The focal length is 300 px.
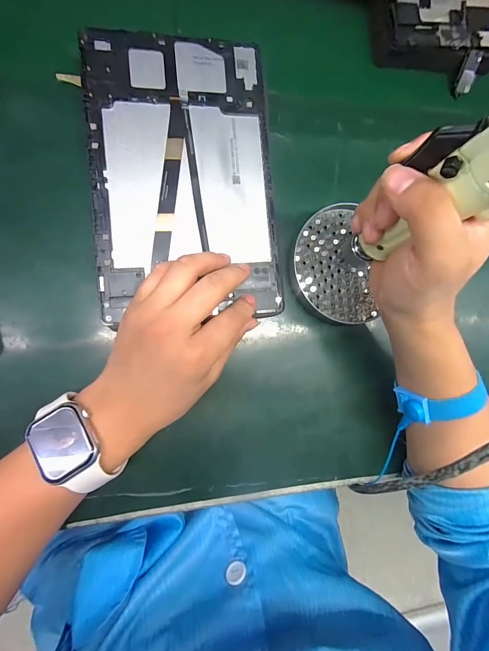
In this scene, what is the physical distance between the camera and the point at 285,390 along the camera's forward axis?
29.5cm

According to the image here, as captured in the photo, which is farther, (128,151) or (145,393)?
(128,151)

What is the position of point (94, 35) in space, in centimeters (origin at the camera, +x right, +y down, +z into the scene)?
(-12.1, -23.4, 24.4)

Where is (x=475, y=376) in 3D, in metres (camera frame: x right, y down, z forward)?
(0.179, 0.039, 0.234)

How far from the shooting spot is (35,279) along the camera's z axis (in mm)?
273

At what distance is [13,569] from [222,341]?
203 millimetres

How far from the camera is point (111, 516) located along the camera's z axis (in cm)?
25.7

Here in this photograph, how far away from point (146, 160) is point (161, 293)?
0.124 m

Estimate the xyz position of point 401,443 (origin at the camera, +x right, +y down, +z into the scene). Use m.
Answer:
(0.153, 0.115, 0.294)

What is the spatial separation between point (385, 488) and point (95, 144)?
1.221ft

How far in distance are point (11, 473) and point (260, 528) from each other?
0.248 meters

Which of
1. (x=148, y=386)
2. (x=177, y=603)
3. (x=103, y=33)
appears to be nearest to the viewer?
(x=148, y=386)

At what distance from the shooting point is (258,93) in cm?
26.8

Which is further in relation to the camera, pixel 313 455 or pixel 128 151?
pixel 313 455

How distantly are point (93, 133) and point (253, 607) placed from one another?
1.369ft

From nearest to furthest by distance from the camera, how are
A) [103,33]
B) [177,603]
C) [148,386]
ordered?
[148,386] < [103,33] < [177,603]

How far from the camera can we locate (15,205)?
261 mm

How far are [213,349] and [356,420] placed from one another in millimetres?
190

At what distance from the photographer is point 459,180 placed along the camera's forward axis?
0.154m

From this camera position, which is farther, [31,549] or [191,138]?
[191,138]

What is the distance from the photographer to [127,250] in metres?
0.245

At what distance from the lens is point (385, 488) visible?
0.850 ft

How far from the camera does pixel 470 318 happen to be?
0.334 meters
